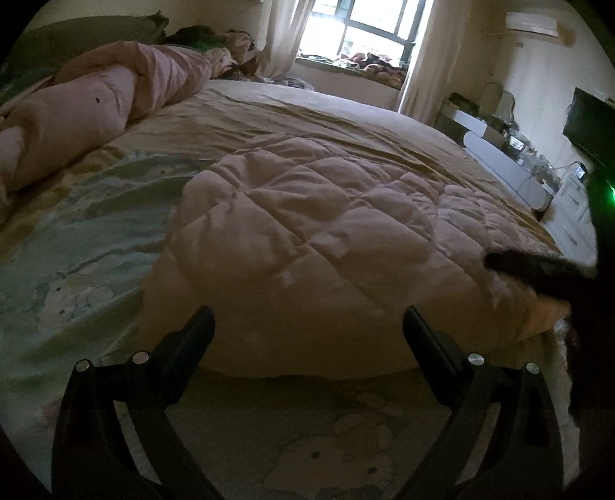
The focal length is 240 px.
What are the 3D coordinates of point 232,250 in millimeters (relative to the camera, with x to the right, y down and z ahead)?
(-45, 3, 139)

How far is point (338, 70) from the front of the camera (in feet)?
6.572

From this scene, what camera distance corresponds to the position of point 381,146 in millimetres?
606

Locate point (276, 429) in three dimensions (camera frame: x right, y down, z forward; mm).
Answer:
(-20, 129, 129)

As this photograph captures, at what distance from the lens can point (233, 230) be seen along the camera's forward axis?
0.147m

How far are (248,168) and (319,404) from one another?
0.211 meters

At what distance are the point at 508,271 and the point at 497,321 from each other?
0.151ft

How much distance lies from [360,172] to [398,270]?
5.23 inches

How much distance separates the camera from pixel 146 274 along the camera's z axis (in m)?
0.199

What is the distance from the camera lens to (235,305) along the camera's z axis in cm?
12.8

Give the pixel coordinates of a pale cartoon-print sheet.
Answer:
[57, 250]

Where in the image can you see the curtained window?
(361, 30)

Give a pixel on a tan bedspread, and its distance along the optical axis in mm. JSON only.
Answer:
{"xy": [346, 127], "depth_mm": 691}

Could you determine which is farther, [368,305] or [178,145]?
[178,145]

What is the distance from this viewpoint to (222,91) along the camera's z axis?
91.1 centimetres

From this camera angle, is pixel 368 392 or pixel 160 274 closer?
pixel 160 274

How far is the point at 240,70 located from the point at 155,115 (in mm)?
1328

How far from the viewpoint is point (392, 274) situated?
14.6 cm

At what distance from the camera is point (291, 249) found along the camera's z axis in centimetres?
14.6

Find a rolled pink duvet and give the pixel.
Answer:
(96, 103)

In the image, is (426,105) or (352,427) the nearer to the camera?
(352,427)
